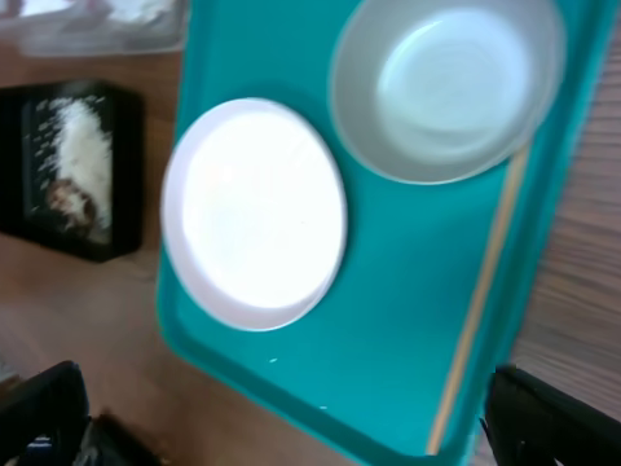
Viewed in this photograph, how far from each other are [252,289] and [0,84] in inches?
20.49

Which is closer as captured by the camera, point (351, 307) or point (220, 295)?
point (351, 307)

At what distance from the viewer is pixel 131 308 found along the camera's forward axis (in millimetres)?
461

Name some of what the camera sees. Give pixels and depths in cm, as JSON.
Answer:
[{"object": "plate", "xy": [252, 214], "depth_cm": 35.7}, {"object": "bowl", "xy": [448, 84], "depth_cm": 26.5}]

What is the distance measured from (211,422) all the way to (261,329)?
0.14m

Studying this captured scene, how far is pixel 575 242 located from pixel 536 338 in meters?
0.06

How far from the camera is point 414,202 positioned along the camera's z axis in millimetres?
288

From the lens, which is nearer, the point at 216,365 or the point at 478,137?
the point at 478,137

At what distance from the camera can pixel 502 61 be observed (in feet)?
0.82

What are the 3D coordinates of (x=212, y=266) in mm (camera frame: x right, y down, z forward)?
(-91, 30, 384)

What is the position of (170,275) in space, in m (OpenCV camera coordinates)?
(-0.140, 0.042, 0.411)

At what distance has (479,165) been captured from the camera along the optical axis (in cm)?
24.6

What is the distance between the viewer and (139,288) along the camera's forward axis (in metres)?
0.45

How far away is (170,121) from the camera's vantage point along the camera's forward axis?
0.40 m

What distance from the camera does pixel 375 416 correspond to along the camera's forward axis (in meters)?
0.32

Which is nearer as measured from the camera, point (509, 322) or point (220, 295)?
point (509, 322)

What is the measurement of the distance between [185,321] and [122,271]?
0.361ft

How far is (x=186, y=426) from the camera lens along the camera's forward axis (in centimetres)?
42.9
